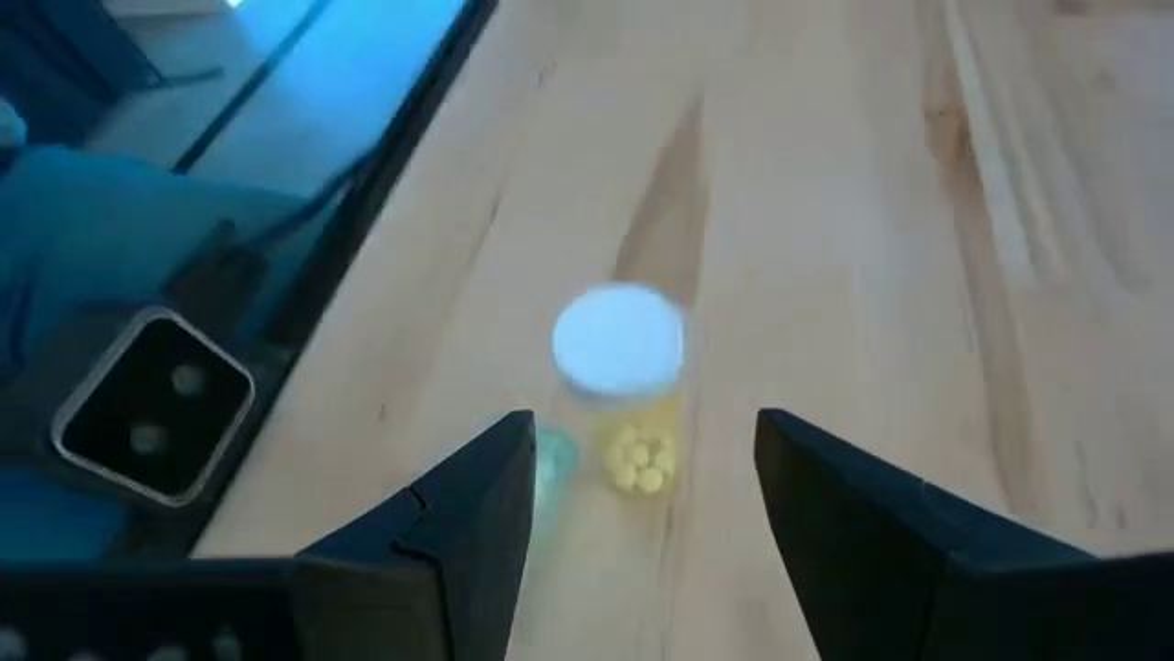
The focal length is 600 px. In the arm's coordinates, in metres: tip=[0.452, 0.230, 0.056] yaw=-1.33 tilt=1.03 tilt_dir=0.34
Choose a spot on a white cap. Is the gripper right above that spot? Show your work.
White cap: at (617, 338)
Where the gripper would land: (675, 537)
Offset right in the image ≈ -0.006 m
Offset up in the image ≈ 0.020 m
Image right, in the arm's axes = (cos(yaw), sin(yaw)) = (cos(-1.33), sin(-1.33)) = (0.238, -0.971)
Image up, in the arm's axes = (-sin(yaw), cos(yaw)) = (0.971, 0.238)
Move = offset right × image right + offset up × image up = -0.006 × (0.238, -0.971) + 0.020 × (0.971, 0.238) = (0.018, 0.011) m
Target = tip + move = (0.452, 0.230) + (0.018, 0.011) = (0.470, 0.241) m
Distance to move = √(0.018² + 0.011²) = 0.021 m
Lined up (within 0.02 m)? 0.021 ≥ 0.02, so no
